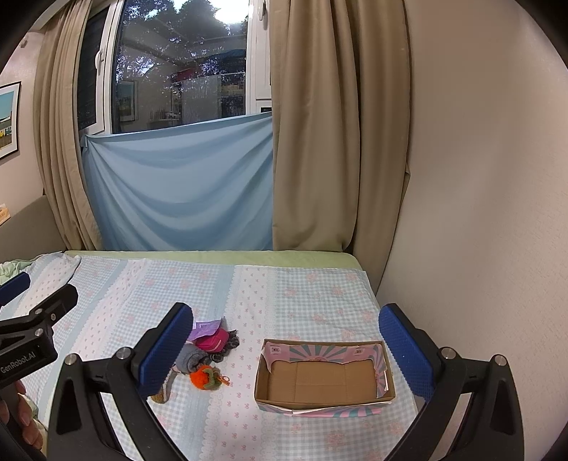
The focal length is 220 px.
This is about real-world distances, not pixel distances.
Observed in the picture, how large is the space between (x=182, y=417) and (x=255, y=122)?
1.15 meters

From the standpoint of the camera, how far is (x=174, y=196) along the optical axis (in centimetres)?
109.2

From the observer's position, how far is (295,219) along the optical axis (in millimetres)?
984

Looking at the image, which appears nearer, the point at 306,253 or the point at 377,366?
the point at 377,366

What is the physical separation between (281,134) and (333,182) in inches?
11.09

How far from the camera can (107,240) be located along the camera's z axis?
45.56 inches

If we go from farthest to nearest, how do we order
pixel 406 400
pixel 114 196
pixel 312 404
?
pixel 114 196 > pixel 406 400 > pixel 312 404

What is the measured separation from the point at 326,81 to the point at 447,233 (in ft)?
2.17

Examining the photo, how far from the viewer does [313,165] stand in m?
0.85

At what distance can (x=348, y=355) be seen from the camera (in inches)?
19.79

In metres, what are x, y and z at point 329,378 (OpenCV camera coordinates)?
(0.123, 0.392, 0.484)

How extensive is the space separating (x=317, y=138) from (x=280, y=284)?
58.4cm

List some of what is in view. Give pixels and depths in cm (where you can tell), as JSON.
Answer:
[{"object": "wall", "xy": [481, 213]}, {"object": "magenta pouch", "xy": [212, 342], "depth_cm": 53.2}, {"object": "open cardboard box", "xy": [322, 383], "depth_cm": 47.1}, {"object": "orange toy", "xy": [202, 378], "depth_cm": 44.4}]

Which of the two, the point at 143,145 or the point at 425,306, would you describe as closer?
the point at 425,306

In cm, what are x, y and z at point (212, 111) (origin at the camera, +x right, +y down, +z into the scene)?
(-34.5, -58.5, 93.1)

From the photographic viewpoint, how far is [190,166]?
1.03 m

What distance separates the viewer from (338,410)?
0.37m

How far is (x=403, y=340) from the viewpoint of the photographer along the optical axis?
0.08m
